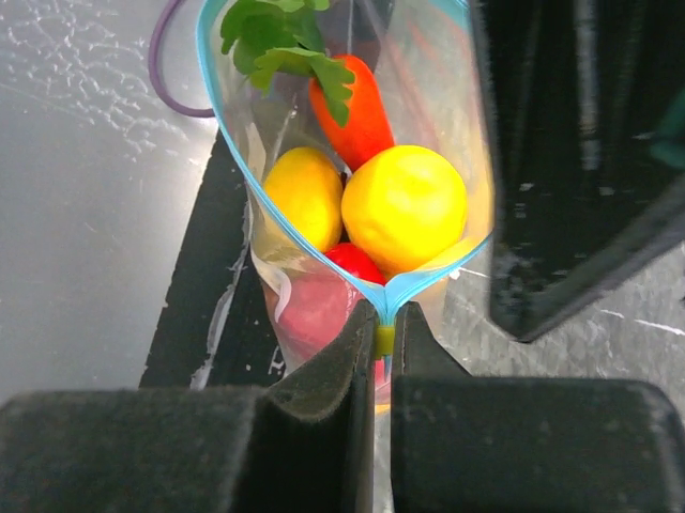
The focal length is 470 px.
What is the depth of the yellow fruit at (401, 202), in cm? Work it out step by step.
Physical size ≈ 6.4 cm
Edges: (371, 160), (438, 254)
Size in pixels = √((438 − 371)² + (254 − 160)²) = 115 px
Depth = focal length × physical size ÷ size in pixels = 470 × 6.4 ÷ 115 = 26.2 cm
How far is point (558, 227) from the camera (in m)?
0.082
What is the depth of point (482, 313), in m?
0.458
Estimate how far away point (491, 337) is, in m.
0.459
